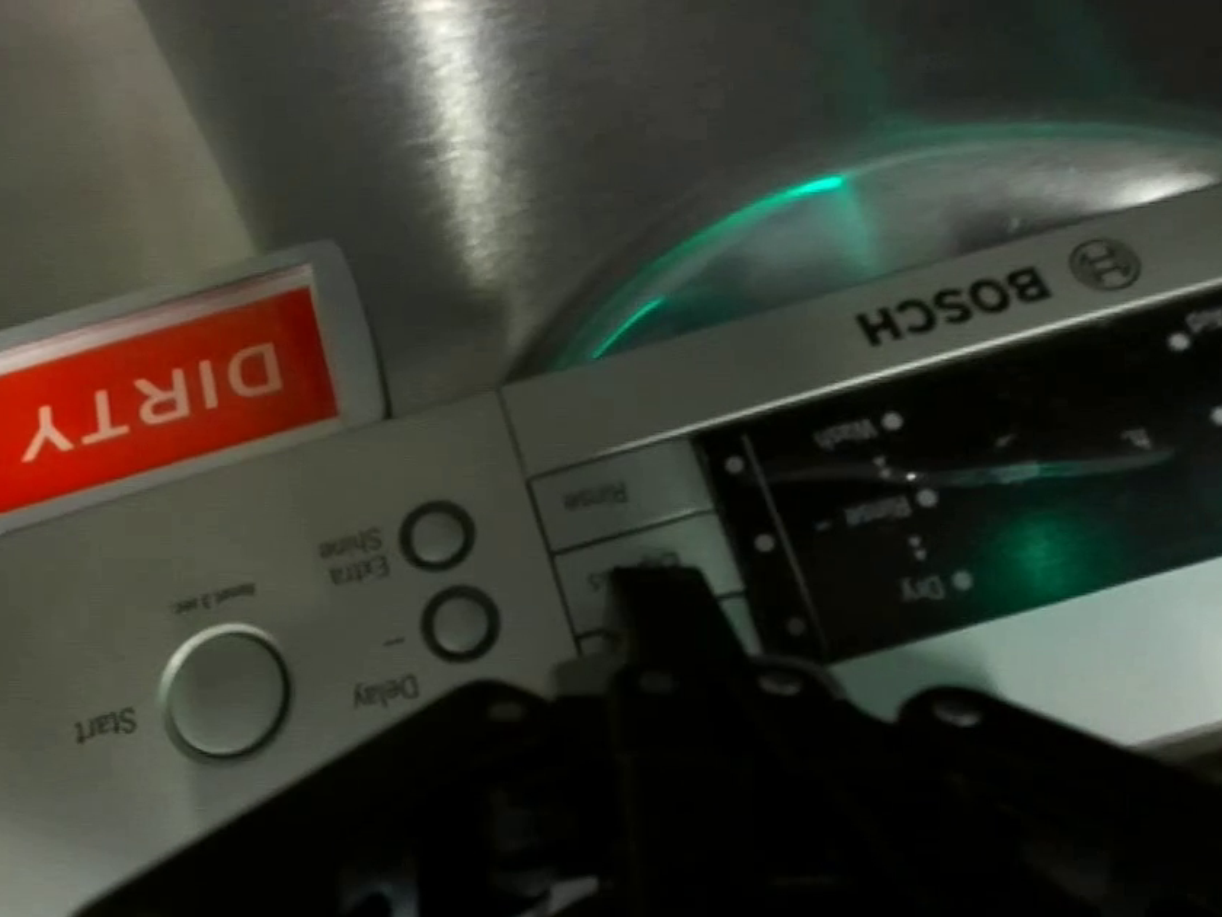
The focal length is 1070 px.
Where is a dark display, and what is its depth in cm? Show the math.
Pixel: (1068, 463)
Edge pixels: (1029, 343), (1096, 589)
Size in pixels = √((1096 − 1029)² + (589 − 343)²) = 255 px
True size ≈ 4.4 cm
Depth = focal length × true size ÷ size in pixels = 1070 × 4.4 ÷ 255 = 18.5 cm
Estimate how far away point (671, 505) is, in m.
0.183
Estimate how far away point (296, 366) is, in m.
0.216
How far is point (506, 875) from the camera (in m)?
0.123
